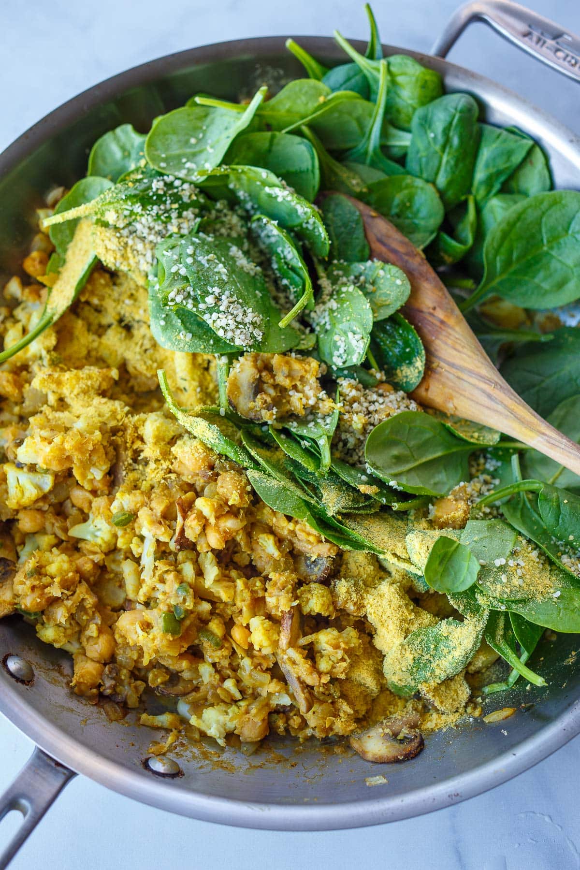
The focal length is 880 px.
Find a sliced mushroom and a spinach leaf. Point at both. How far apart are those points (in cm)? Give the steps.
Sliced mushroom: pixel (389, 740), depth ≈ 42.7 cm
Spinach leaf: pixel (137, 201), depth ≈ 43.9 cm
Gap across the image ≈ 29.2 cm
Depth gap = 43.9 - 42.7 = 1.2 cm
Total distance = √(gap across the image² + depth gap²) = √(29.2² + 1.2²) = 29.2 cm
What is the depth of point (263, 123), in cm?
47.5
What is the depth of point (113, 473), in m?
0.442
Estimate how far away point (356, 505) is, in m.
0.424
